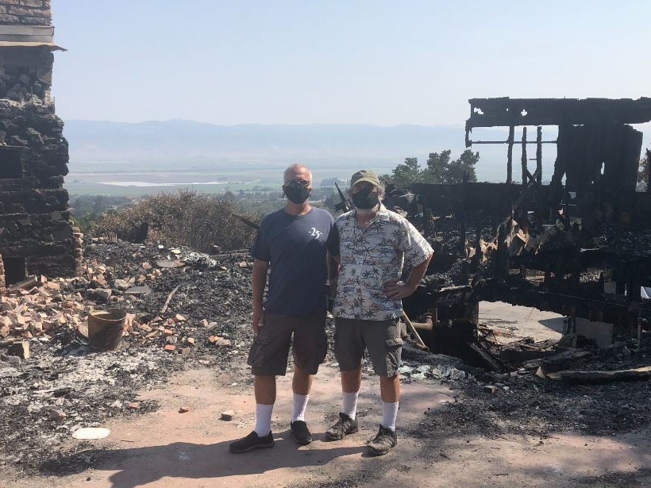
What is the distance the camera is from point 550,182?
15.9 m

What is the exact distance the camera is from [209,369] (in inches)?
281

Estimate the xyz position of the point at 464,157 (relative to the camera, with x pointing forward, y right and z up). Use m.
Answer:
(35.70, 7.33, 4.58)

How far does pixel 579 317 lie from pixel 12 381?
11.5m

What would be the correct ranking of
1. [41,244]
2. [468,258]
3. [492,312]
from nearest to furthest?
[41,244] → [468,258] → [492,312]

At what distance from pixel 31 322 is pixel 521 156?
12422 millimetres

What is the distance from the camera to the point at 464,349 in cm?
829

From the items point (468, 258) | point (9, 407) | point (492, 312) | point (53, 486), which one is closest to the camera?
point (53, 486)

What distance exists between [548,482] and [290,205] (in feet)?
8.33

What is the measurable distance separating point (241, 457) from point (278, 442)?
1.21 ft

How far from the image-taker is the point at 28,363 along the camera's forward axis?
7107 millimetres

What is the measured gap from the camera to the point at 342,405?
5.52m

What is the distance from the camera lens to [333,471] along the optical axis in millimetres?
4522

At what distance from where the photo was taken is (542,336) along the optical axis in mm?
18480

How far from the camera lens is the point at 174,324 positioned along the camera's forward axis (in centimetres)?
858

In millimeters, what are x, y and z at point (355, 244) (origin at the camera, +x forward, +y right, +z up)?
(4830, 213, -7)

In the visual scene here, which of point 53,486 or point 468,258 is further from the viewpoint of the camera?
point 468,258

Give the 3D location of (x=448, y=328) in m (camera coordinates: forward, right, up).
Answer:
(8.42, 1.54, -1.07)

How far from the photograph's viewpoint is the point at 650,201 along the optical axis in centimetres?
1460

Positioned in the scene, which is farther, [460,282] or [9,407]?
[460,282]

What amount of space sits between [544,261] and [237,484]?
943cm

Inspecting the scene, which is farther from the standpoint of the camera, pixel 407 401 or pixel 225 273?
pixel 225 273

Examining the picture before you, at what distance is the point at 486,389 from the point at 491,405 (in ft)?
1.45
